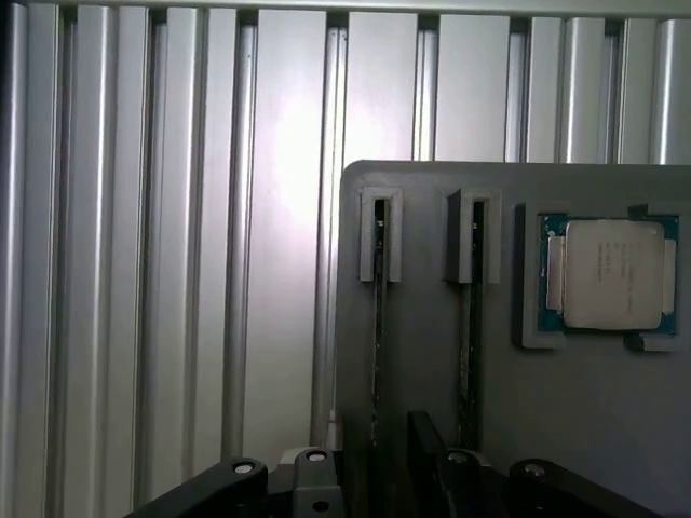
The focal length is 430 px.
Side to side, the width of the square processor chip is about 5 centimetres.
